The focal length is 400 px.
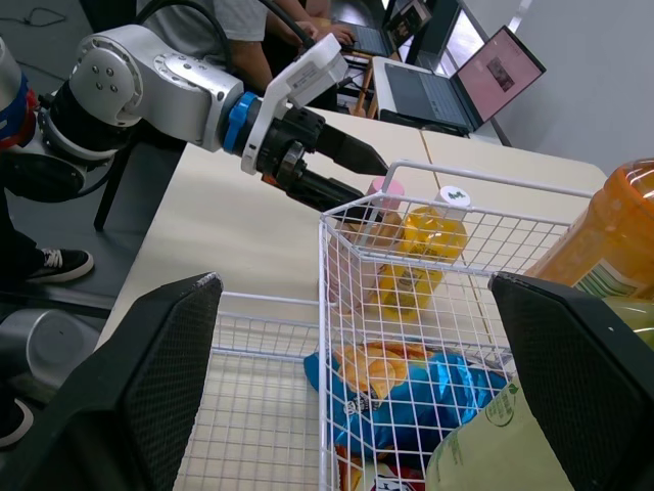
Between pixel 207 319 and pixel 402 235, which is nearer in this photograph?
pixel 207 319

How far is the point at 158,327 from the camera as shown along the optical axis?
0.224 feet

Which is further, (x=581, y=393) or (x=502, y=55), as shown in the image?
(x=502, y=55)

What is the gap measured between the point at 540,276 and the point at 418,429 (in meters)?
0.119

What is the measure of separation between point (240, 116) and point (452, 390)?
0.241m

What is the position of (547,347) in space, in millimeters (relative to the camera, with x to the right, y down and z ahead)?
(44, 20, 79)

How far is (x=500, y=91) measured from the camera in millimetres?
1054

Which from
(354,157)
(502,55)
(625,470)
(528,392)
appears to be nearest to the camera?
(625,470)

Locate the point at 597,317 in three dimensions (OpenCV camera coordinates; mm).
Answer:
(49, 13, 72)

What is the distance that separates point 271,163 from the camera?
30.2 centimetres

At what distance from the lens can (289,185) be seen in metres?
0.311

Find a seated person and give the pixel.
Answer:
(257,20)

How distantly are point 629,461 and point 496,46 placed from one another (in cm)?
130.6

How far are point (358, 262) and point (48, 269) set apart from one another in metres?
1.098

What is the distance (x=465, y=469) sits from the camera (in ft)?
0.500

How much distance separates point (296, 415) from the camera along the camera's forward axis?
0.329m

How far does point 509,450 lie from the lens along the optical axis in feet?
0.423

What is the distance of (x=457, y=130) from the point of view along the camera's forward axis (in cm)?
105.9
